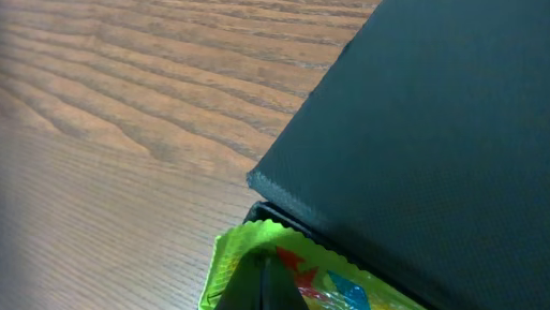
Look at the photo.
- estimated 3D distance, the point at column 490, row 118 to the lid located at column 452, row 122: 0.9 cm
- distance from camera to the lid located at column 452, row 122: 8.9 cm
- depth margin the point at column 128, row 121 over the point at column 422, row 121: 12.0 cm
- proximity winner the point at column 125, row 308 vs the point at column 478, row 4: the point at column 478, row 4
- farther from viewpoint the point at column 50, row 97 vs the point at column 499, row 231: the point at column 50, row 97
- the point at column 490, row 118 depth: 8.9 cm
